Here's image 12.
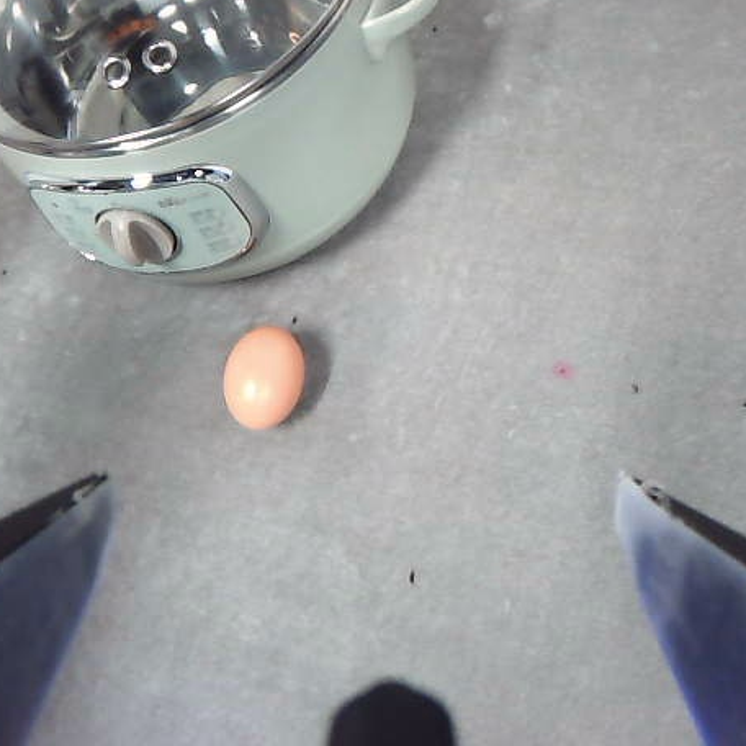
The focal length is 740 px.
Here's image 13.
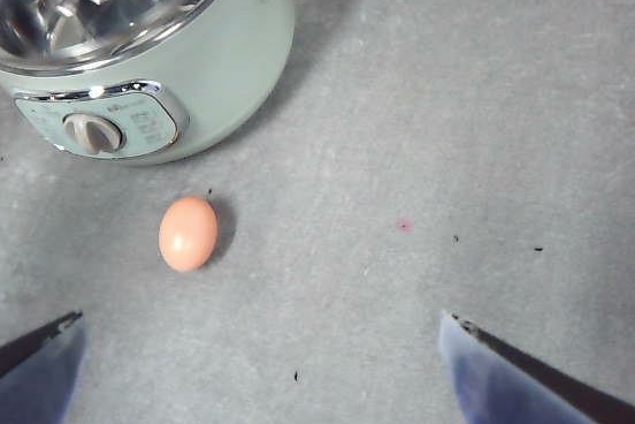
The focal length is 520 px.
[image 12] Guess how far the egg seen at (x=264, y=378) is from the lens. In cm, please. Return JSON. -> {"answer_cm": 38.5}
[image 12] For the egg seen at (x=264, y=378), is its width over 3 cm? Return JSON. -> {"answer": true}
